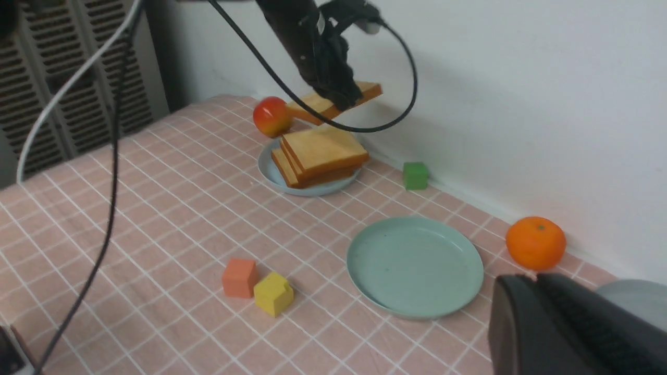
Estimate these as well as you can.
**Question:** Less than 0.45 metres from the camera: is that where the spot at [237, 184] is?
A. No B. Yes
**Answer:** A.

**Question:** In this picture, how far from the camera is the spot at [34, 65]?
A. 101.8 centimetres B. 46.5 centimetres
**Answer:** A.

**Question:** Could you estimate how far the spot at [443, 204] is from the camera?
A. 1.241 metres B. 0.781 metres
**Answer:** B.

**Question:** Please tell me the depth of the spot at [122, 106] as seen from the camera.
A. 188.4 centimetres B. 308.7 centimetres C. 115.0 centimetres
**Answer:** C.

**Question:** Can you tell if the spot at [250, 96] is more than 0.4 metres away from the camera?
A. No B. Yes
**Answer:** B.

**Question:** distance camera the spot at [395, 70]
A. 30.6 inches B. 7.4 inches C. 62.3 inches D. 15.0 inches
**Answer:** A.

